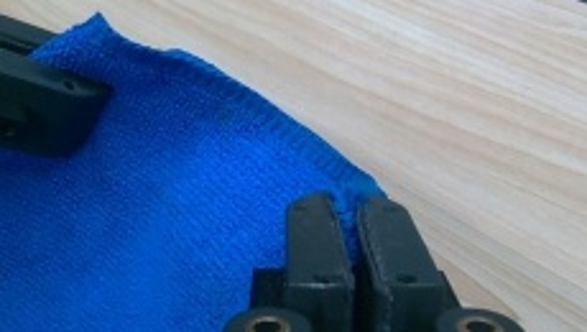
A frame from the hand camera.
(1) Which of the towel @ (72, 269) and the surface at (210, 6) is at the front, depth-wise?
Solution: Closer: the towel @ (72, 269)
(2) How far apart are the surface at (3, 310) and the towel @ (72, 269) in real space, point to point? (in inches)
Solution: They're about 1.0 inches apart.
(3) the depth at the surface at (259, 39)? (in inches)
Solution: Roughly 11.4 inches.
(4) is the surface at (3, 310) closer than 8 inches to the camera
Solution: yes
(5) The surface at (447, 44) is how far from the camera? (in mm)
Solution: Around 284 millimetres.
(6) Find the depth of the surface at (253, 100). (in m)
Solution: It's roughly 0.134 metres from the lens.
